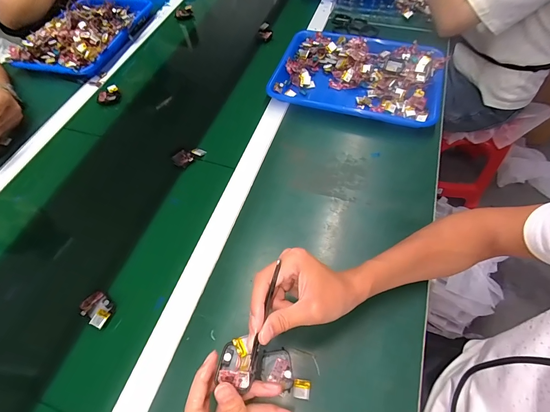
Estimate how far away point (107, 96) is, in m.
0.669
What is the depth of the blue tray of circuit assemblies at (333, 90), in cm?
65.3
